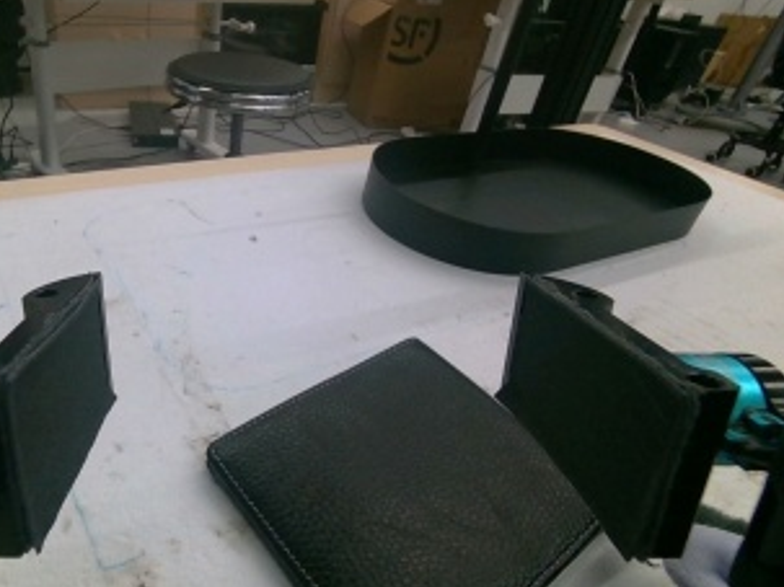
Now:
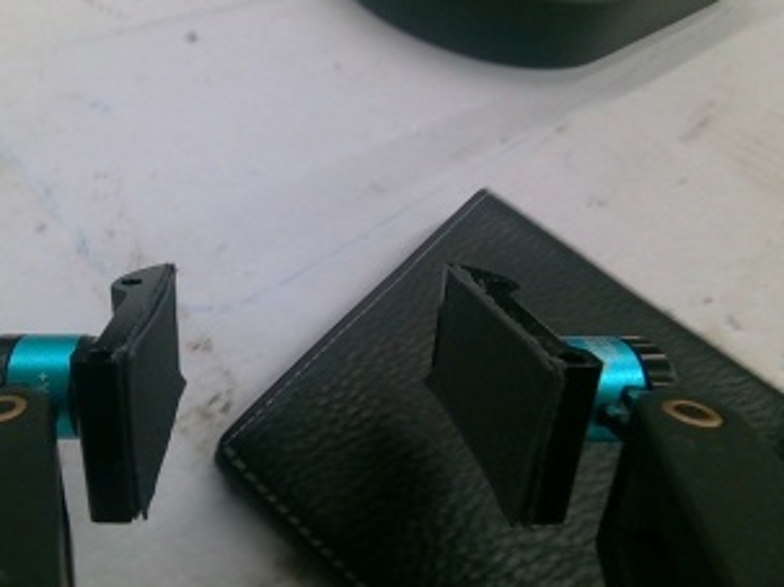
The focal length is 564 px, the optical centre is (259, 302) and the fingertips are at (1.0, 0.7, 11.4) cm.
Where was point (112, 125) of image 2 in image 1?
[191, 284]
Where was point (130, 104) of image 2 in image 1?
[204, 274]
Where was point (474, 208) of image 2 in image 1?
[405, 345]
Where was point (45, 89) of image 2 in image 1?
[155, 261]
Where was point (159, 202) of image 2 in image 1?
[208, 329]
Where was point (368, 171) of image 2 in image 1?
[351, 326]
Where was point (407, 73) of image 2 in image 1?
[398, 270]
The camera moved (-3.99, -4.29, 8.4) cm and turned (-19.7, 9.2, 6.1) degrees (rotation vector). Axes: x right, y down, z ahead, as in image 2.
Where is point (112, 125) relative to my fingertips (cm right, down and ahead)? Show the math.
Match in image 1: (191, 284)
Lens distortion: small
Corrected for the turn = (191, 284) rotated by (19.7, -9.2, -6.1) degrees = (74, 89)
Shift in x = 74 - 112 = -38 px
Pixels from centre = 74 - 259 = -185 px
Depth = (focal length * move right - pixels from centre * move ahead) / shift = (564 * (-3.99) - (-185) * 8.4) / (-38) = (-2250.36 - (-1554)) / (-38) = -696.36 / (-38) = 18.3 cm
Right of the camera = (x - centre x) * depth / focal length = (112 - 259) * 18.3 / 564 = -4.8 cm
Down from the camera = (y - centre y) * depth / focal length = (125 - 302) * 18.3 / 564 = -5.7 cm
Offset = (right, down, depth) - fingertips = (-4.8, -5.7, 18.3) - (1.0, 0.7, 11.4) = (-5.8, -6.4, 6.9) cm
Between the fingers? no
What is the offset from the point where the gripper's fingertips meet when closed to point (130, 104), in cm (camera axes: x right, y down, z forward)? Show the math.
Match in image 1: (204, 274)
Lens distortion: small
Corrected for the turn = (204, 274) rotated by (19.7, -9.2, -6.1) degrees = (87, 76)
Shift in x = 87 - 130 = -43 px
Pixels from centre = 87 - 259 = -172 px
Depth = (focal length * move right - pixels from centre * move ahead) / shift = (564 * (-3.99) - (-172) * 8.4) / (-43) = (-2250.36 - (-1444.8)) / (-43) = -805.56 / (-43) = 18.7 cm
Right of the camera = (x - centre x) * depth / focal length = (130 - 259) * 18.7 / 564 = -4.3 cm
Down from the camera = (y - centre y) * depth / focal length = (104 - 302) * 18.7 / 564 = -6.6 cm
Offset = (right, down, depth) - fingertips = (-4.3, -6.6, 18.7) - (1.0, 0.7, 11.4) = (-5.3, -7.3, 7.3) cm
Between the fingers? no
